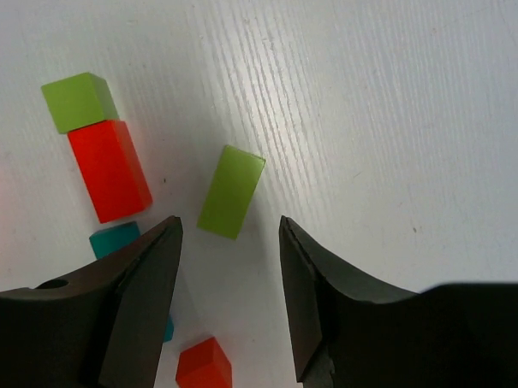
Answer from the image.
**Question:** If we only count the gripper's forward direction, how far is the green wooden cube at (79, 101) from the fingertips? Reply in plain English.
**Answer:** 2 inches in the pointing direction.

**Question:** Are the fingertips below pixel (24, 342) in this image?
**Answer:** No.

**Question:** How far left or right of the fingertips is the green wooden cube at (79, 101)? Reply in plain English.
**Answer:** From here, 3 inches left.

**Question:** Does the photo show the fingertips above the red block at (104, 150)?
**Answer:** No.

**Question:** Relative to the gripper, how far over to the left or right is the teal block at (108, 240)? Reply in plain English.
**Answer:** Approximately 3 inches left.

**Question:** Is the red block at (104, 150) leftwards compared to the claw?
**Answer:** Yes.

